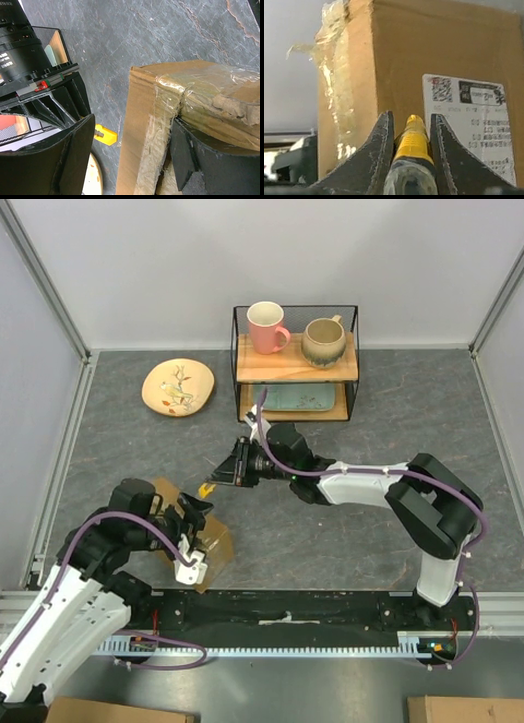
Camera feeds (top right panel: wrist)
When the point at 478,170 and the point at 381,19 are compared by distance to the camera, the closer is the point at 478,170.
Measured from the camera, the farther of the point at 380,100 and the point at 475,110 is the point at 475,110.
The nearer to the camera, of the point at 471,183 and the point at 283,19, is the point at 471,183.
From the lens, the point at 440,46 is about 23.1 centimetres away.
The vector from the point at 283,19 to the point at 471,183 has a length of 58.9 centimetres.
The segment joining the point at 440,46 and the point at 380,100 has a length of 6.0 centimetres.
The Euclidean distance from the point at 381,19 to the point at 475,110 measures 8.6 centimetres.
